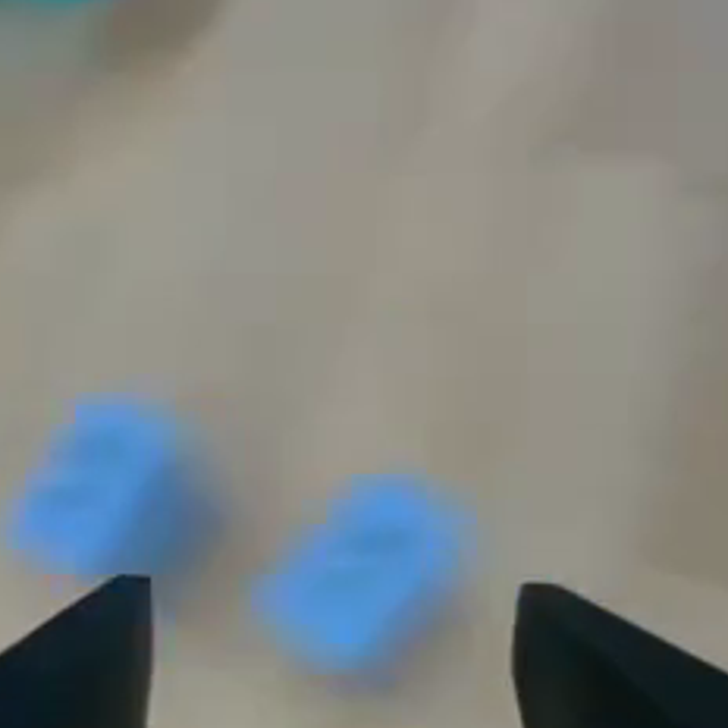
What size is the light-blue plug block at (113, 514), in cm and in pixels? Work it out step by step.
True size ≈ 4.7 cm
Edges: (75, 576), (173, 419)
Size in the image = sqrt((173 - 75)^2 + (576 - 419)^2) = 185 px
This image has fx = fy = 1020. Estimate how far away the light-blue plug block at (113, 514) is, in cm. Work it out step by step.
Depth = focal length * true size / size in the image = 1020 * 4.7 / 185 = 25.9 cm
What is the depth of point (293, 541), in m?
0.302
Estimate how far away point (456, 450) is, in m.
0.302
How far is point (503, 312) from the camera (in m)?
0.315
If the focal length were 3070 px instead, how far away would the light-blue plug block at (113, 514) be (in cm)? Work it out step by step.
Depth = focal length * true size / size in the image = 3070 * 4.7 / 185 = 78.0 cm
